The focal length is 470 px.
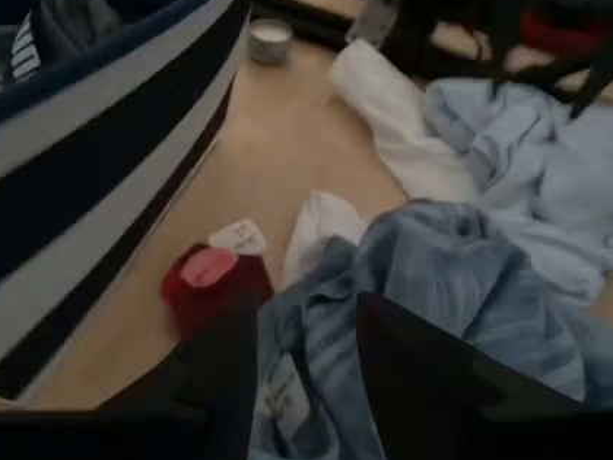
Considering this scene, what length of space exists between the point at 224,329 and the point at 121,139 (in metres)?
0.172

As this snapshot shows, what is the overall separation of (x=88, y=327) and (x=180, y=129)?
0.564ft

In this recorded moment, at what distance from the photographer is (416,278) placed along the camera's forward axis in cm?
27.4

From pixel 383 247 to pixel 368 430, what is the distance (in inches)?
4.30

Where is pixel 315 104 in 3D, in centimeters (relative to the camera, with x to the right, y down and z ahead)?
(1.0, -15.5, 58.7)

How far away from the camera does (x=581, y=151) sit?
488 millimetres

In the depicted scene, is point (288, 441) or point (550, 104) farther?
point (550, 104)

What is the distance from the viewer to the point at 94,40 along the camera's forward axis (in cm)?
31.1

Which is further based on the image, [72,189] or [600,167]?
[600,167]

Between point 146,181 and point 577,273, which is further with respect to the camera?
point 577,273

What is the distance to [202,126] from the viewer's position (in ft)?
1.232

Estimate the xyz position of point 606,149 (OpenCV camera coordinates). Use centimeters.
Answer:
(30.4, -8.2, 50.6)

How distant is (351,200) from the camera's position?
1.628ft

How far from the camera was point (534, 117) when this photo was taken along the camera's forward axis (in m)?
0.510

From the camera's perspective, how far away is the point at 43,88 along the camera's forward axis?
154 mm

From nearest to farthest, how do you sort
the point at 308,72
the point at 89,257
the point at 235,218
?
1. the point at 89,257
2. the point at 235,218
3. the point at 308,72

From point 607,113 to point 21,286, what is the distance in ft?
1.945

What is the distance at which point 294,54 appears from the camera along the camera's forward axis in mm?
648

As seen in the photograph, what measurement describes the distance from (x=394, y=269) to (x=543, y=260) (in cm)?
22.2

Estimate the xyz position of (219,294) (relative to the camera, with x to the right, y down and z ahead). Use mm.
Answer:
(-70, 51, 374)

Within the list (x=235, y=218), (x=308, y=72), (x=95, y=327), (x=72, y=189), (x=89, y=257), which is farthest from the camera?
(x=308, y=72)

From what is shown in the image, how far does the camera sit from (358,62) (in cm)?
56.5

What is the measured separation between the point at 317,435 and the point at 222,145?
332 mm
